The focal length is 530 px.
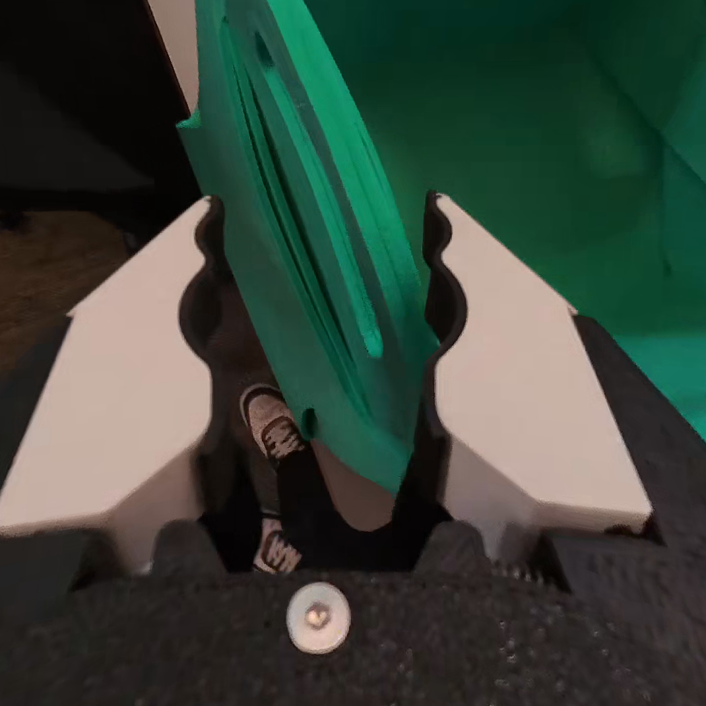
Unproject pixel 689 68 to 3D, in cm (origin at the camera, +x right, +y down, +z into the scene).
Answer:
(27.8, -23.6, 41.3)

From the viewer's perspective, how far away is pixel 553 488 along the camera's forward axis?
0.071 m

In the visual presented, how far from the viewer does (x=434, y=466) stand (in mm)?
81

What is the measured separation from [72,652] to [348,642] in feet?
0.081

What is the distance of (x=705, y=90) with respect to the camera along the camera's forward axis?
0.412m

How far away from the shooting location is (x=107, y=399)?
0.254 feet

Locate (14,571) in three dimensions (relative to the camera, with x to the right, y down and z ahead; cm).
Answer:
(-3.6, 2.2, 6.1)

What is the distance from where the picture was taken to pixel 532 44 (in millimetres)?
451

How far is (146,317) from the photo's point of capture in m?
0.090

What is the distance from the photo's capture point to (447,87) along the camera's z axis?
0.434 meters

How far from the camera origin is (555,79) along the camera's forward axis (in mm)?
463

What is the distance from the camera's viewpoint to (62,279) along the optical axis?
1019 millimetres

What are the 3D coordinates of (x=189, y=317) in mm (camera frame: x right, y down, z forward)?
(-29, -7, 93)
